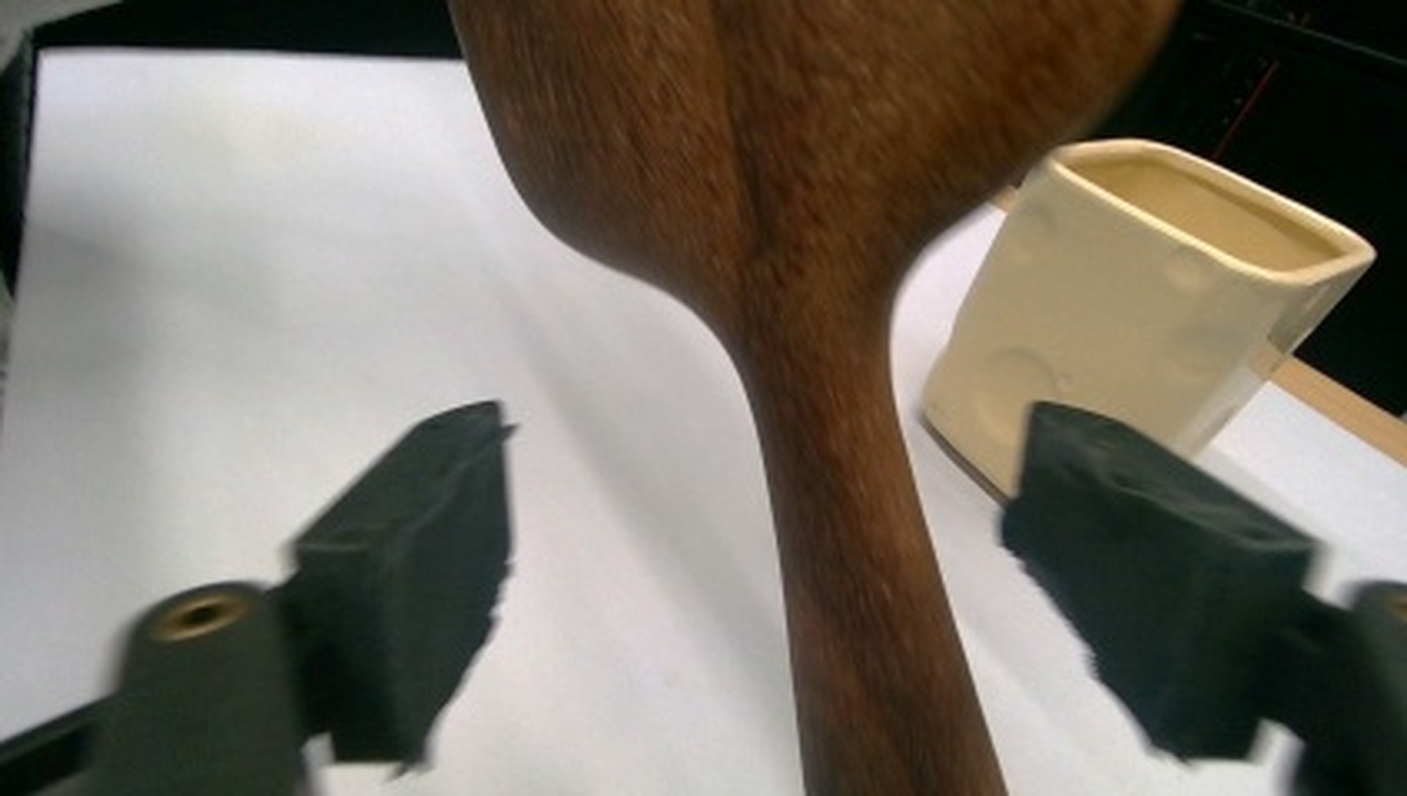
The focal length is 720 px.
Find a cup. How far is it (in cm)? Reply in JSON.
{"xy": [1166, 273], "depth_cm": 19.2}
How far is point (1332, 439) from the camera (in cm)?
34.1
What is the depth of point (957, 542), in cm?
24.3
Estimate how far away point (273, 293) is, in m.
0.27
